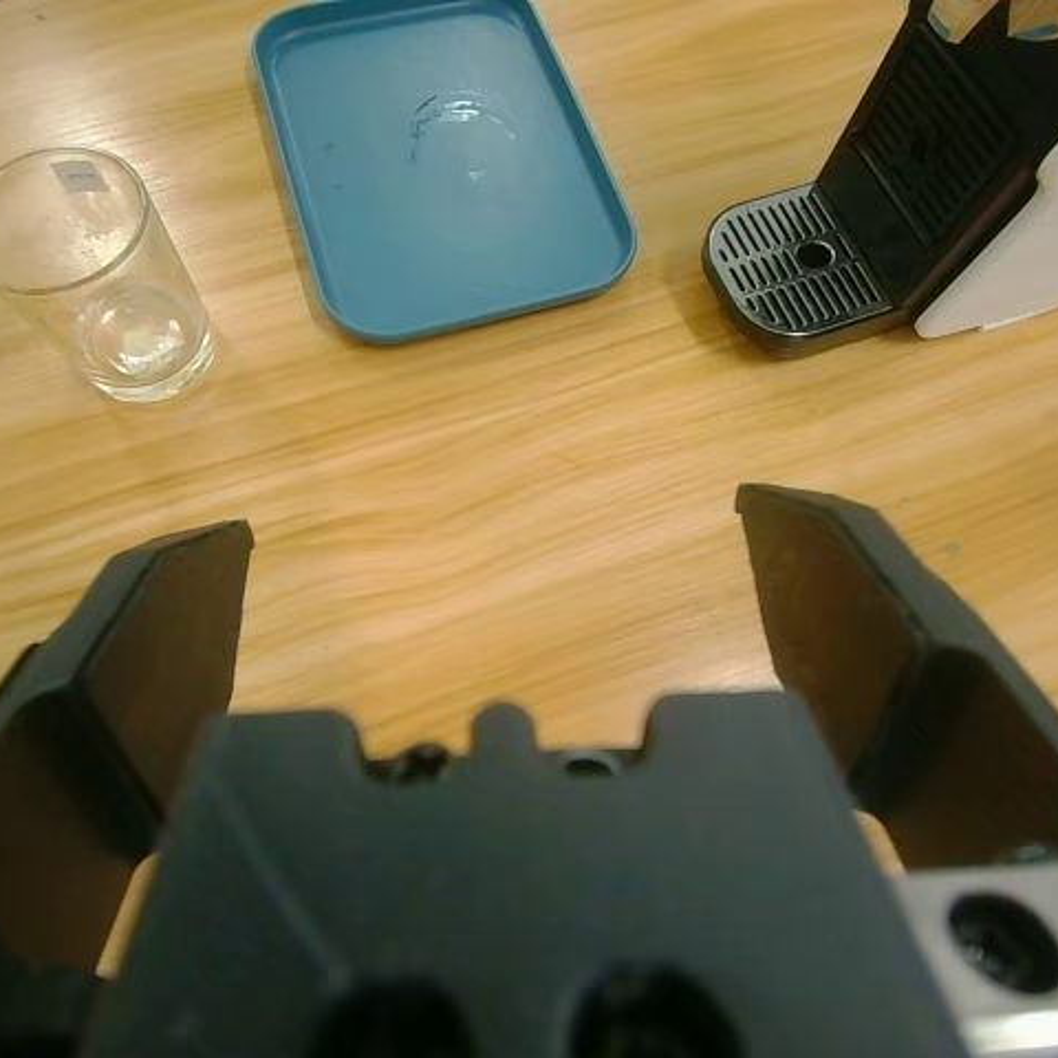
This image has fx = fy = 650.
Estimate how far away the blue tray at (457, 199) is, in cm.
37.0
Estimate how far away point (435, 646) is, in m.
0.291
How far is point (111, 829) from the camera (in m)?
0.084
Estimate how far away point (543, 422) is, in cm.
32.5
